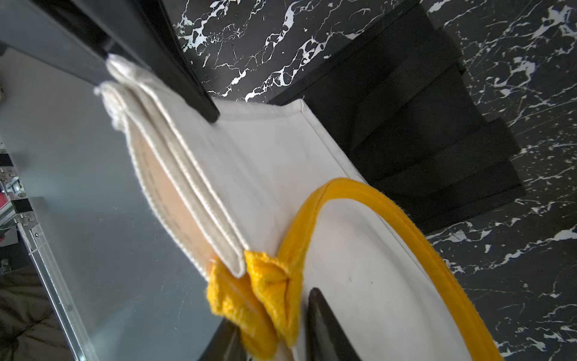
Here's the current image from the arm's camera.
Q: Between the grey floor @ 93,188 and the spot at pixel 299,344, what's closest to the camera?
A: the spot at pixel 299,344
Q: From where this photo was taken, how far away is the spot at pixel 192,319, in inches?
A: 15.4 inches
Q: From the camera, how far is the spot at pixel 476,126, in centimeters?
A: 24.3 centimeters
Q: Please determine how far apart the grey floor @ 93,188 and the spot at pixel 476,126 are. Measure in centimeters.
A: 65.9 centimeters
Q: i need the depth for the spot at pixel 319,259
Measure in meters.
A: 0.122 meters
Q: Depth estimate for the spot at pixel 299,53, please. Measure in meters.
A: 0.297 meters
